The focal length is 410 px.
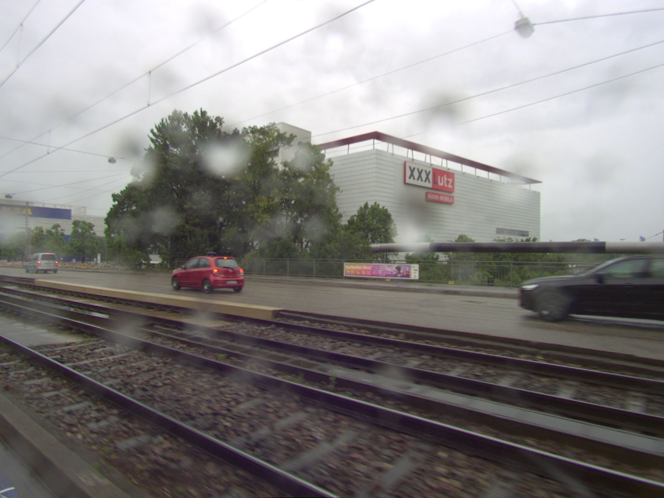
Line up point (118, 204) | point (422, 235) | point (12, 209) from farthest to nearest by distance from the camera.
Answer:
point (422, 235), point (12, 209), point (118, 204)

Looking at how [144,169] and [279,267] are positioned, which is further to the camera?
[144,169]

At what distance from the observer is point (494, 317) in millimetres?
11030

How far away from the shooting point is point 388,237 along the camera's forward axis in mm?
48704

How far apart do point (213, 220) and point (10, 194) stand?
2602 cm

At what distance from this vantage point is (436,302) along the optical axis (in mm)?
14420

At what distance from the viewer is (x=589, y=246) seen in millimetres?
33591

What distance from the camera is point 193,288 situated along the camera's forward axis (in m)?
16.8

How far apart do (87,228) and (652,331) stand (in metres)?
60.4

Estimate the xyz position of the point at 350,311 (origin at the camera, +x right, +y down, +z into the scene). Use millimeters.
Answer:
(467, 1619, 11190)

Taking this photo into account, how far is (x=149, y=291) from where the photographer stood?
1620cm

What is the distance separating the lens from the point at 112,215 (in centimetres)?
4005

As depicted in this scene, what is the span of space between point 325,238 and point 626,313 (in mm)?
24782

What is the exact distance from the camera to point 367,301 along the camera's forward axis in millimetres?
14276

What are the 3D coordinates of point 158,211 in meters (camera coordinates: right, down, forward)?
(-15.78, -3.35, 36.52)

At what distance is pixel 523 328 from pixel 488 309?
3614 millimetres

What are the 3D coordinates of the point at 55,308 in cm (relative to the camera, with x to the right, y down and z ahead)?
(-773, 160, 1103)

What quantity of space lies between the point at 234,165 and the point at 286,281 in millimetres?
20518

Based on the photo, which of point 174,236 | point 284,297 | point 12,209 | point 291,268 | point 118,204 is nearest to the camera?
point 284,297

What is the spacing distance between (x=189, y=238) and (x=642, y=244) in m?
35.4

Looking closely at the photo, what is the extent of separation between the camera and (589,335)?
8.50 meters

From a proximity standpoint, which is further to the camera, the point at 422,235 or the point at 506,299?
the point at 422,235

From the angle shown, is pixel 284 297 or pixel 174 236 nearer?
pixel 284 297
